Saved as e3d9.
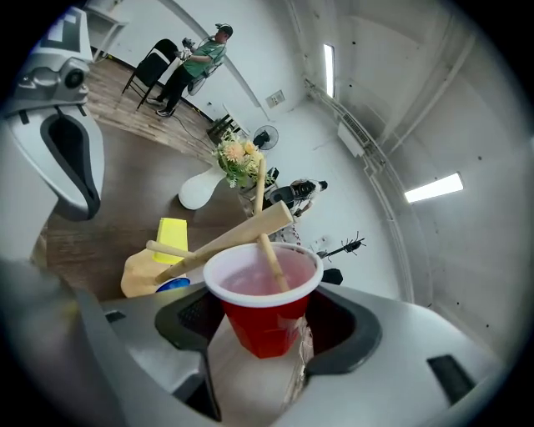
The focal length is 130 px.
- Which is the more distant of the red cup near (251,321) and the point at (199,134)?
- The point at (199,134) is deeper.
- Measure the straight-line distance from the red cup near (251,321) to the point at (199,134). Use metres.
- approx 3.13 m
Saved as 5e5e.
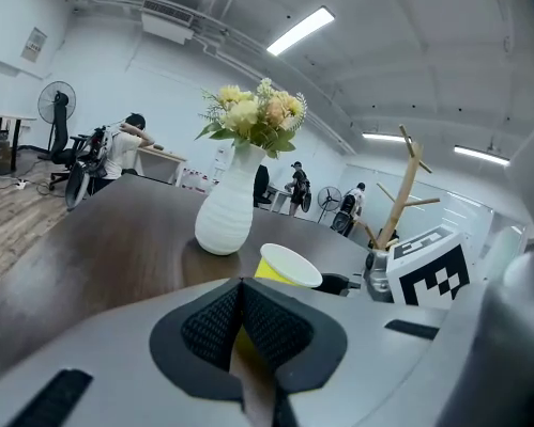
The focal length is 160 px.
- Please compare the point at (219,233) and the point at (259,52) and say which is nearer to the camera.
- The point at (219,233), by the look of it.
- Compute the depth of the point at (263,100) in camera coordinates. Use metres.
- Roughly 0.20 m from the viewpoint.
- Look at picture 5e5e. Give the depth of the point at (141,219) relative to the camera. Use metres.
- Around 0.25 m.
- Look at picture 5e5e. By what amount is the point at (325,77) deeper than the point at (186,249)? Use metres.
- Around 2.72 m, I think.
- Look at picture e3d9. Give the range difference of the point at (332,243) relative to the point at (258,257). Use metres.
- The point at (332,243) is farther by 2.83 m.
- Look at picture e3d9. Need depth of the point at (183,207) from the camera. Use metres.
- I'd say 0.39 m.
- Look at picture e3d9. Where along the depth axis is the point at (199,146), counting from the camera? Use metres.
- Approximately 2.02 m.
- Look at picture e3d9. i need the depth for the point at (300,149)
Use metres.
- Roughly 3.25 m from the viewpoint.
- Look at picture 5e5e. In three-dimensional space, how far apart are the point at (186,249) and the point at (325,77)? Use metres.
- Approximately 4.46 m.
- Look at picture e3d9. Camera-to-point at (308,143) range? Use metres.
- Around 3.17 m.
